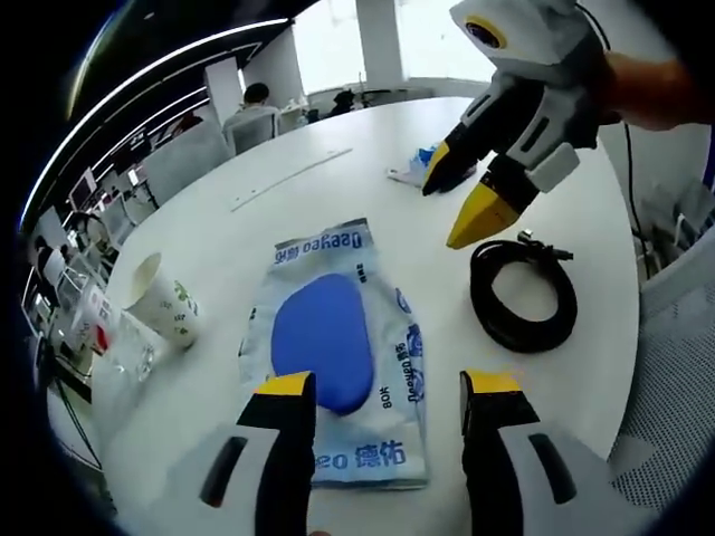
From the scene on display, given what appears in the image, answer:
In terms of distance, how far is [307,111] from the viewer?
6.878 feet

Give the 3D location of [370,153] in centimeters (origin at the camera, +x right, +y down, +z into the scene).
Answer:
(-2.0, -24.8, 43.7)

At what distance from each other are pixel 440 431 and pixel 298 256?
186 mm

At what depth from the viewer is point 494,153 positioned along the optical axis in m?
0.40

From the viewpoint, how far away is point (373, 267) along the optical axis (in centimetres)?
20.2

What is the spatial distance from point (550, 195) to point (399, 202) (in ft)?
0.77

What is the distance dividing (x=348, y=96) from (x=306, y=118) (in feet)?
1.63

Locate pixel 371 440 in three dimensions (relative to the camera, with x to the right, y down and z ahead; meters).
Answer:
(-0.005, 0.095, 0.112)

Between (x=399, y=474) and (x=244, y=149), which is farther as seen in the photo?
(x=244, y=149)

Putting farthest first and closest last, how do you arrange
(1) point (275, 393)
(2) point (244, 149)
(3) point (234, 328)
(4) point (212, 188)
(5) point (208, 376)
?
(2) point (244, 149), (4) point (212, 188), (3) point (234, 328), (5) point (208, 376), (1) point (275, 393)

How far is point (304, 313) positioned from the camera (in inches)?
6.83

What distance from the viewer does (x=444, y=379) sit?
138 mm

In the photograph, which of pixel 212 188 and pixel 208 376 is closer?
pixel 208 376

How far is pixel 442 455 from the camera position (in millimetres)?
104

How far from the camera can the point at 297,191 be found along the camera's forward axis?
35.4cm

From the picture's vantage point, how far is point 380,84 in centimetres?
220.6

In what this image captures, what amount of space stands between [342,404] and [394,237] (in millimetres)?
167
